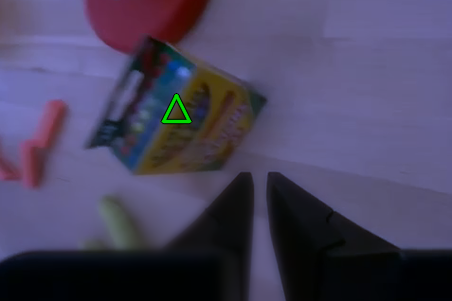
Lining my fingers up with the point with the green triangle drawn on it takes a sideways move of 4.1 cm to the left.
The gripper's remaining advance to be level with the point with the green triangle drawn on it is 6.3 cm.
